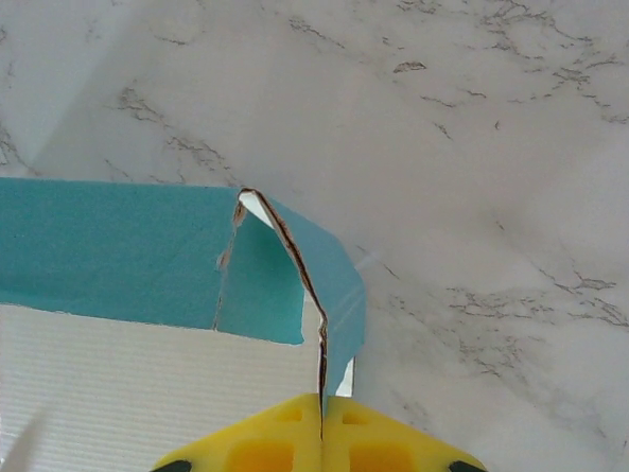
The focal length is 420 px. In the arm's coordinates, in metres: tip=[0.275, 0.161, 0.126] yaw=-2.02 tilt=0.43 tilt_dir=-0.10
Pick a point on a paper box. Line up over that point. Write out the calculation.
Paper box: at (153, 315)
Going straight down, the gripper lands at: (358, 324)
Error right in the picture ≈ -0.030 m
Error up in the picture ≈ 0.025 m
Picture right, in the arm's axes = (cos(yaw), sin(yaw)) = (cos(-2.02), sin(-2.02)) = (-0.434, -0.901)
Picture up, in the arm's axes = (-sin(yaw), cos(yaw)) = (0.901, -0.434)
Move = error right * picture right + error up * picture up = -0.030 * (-0.434, -0.901) + 0.025 * (0.901, -0.434) = (0.036, 0.016) m
New position = tip + move = (0.275, 0.161) + (0.036, 0.016) = (0.311, 0.177) m
Distance to move = sqrt(0.036^2 + 0.016^2) = 0.039 m
Lined up before the move (within 0.02 m)? 0.039 >= 0.02, so no
